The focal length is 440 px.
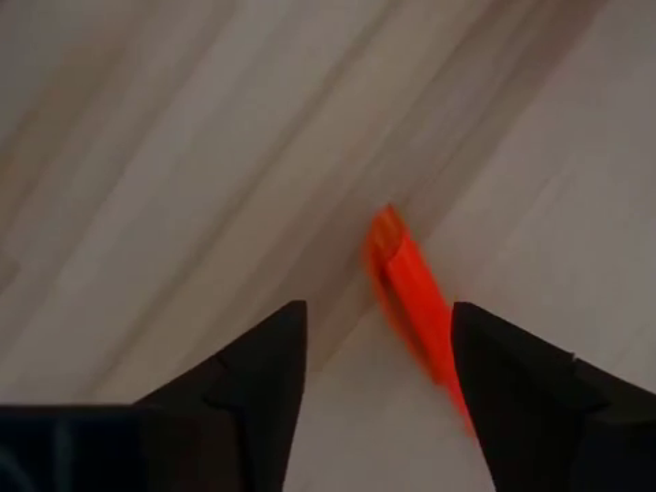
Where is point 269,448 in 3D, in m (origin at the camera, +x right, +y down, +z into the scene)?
(-0.010, 0.034, 0.073)

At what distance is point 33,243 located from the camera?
0.13 meters

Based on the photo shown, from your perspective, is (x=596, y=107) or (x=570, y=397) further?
(x=596, y=107)

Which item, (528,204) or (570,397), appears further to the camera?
(528,204)

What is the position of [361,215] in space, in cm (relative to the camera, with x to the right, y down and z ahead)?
(1.0, -0.9, 13.0)

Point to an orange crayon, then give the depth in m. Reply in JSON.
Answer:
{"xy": [416, 308], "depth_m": 0.124}

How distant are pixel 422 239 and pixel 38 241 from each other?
0.368ft

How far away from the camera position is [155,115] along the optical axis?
131mm

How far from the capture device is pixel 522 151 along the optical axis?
0.13 metres

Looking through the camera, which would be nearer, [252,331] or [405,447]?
[252,331]

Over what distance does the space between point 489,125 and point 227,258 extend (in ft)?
0.28

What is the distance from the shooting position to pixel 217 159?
0.429ft

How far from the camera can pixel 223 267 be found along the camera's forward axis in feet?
0.43

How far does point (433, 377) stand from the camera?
128mm

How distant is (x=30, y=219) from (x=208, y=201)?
0.171ft

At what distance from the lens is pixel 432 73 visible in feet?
0.42

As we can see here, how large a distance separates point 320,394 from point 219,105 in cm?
9.0

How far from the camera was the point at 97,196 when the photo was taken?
0.431ft
